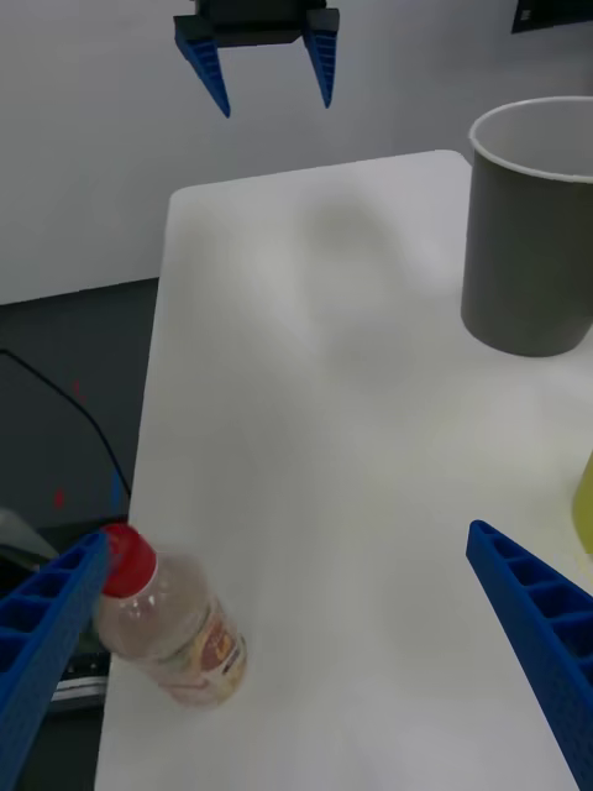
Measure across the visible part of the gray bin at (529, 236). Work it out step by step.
Actual size ≈ 28.9 cm
Opposite edges: (526, 100), (526, 356)
Apparent size = 356 − 100 = 256 px
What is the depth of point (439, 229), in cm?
80.6
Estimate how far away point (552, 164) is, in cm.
58.0
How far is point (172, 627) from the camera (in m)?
0.264
